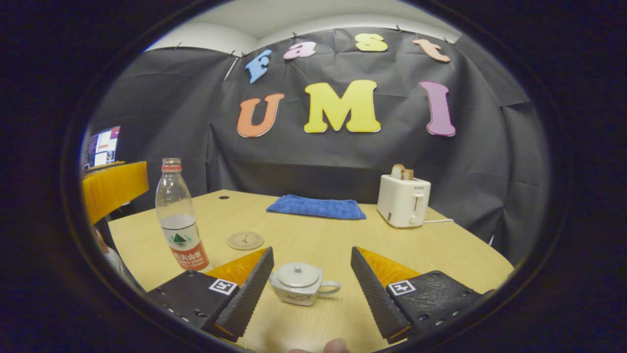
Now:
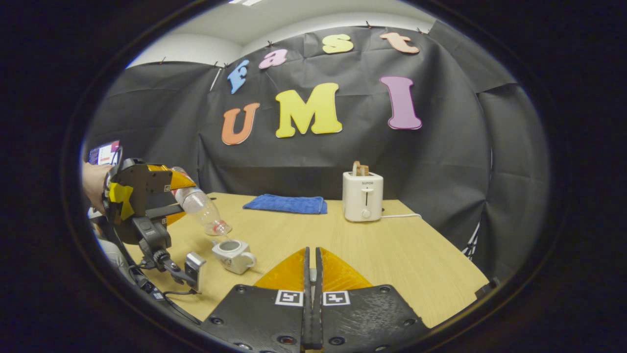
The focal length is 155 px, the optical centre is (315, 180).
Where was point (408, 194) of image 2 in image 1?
[438, 199]
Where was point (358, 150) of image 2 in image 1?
[396, 153]
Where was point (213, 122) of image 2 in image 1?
[228, 112]
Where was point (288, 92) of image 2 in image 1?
[320, 85]
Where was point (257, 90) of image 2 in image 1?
[282, 81]
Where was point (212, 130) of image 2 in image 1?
[226, 120]
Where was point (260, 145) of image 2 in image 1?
[284, 139]
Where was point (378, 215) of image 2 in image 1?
[422, 221]
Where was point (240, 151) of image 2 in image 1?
[259, 145]
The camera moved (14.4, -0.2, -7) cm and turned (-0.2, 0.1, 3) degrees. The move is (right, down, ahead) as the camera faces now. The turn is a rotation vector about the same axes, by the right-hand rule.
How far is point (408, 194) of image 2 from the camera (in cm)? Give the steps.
In image 1: (438, 199)
Lens distortion: too large to triangulate
Depth by eye ≈ 61.9 cm
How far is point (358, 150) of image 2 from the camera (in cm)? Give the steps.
In image 1: (396, 153)
Lens distortion: too large to triangulate
Depth by eye ≈ 65.4 cm
